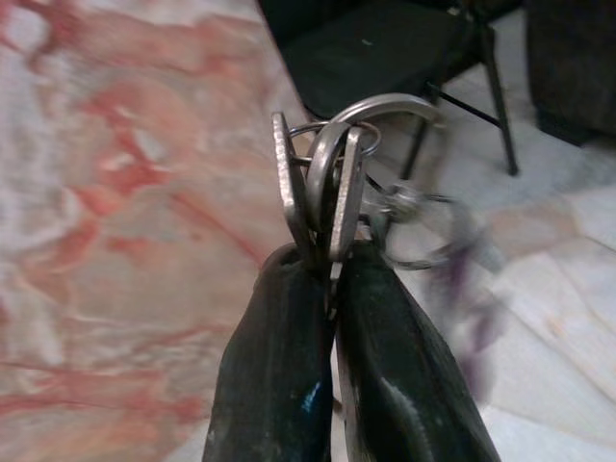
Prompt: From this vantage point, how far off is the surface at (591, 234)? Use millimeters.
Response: 799

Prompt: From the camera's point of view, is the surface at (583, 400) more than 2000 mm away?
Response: no

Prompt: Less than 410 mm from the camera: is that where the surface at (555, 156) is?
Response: no

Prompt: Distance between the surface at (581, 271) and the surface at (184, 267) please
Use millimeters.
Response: 758

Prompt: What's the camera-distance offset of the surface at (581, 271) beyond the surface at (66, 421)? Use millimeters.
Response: 292

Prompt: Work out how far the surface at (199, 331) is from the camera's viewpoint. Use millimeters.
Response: 525

